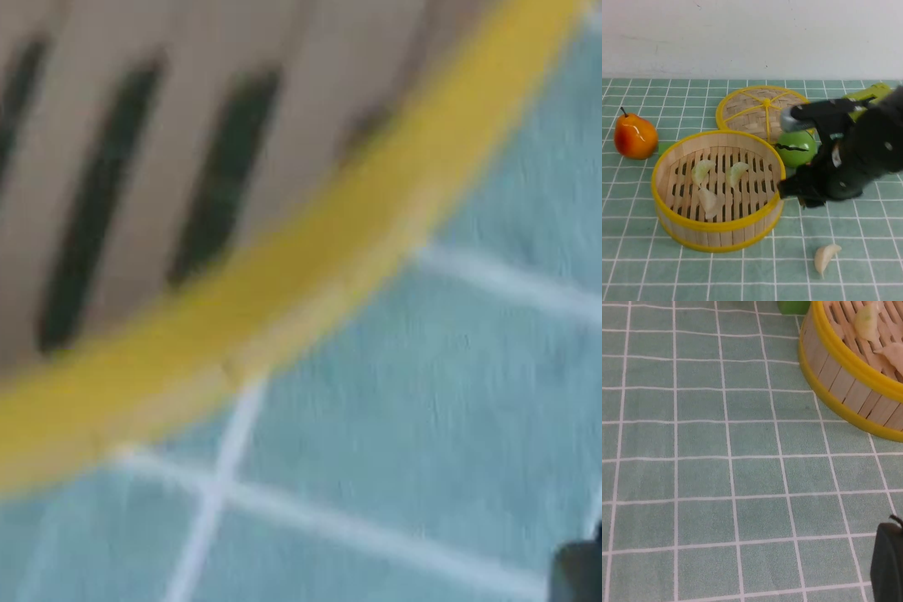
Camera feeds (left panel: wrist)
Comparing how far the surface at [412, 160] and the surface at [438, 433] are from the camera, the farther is the surface at [438, 433].
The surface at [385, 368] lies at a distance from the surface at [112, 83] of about 5 centimeters.
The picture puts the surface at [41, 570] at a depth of 21 centimeters.
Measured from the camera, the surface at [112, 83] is 20 centimeters away.
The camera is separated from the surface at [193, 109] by 20 centimeters.
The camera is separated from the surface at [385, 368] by 21 centimeters.
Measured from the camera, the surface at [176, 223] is 20 centimeters away.
